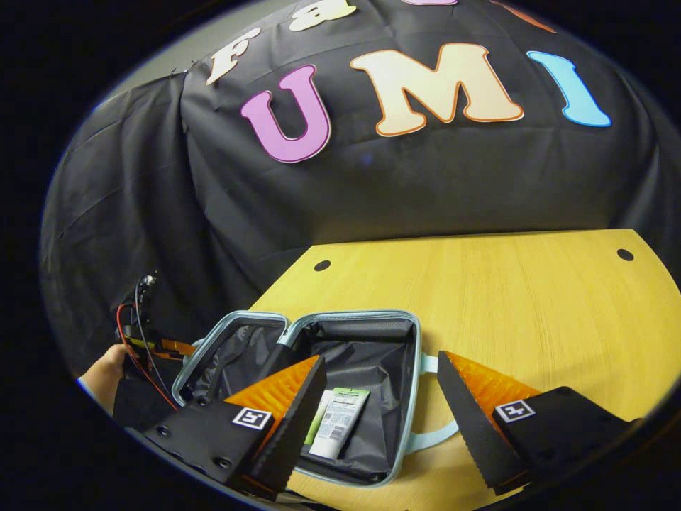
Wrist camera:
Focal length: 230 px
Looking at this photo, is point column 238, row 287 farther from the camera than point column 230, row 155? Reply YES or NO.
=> YES.
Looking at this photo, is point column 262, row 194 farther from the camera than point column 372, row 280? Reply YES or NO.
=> YES.
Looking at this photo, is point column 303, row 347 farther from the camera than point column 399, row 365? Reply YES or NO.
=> YES.
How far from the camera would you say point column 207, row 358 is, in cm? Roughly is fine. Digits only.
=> 38
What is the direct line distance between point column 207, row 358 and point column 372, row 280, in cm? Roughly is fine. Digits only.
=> 44
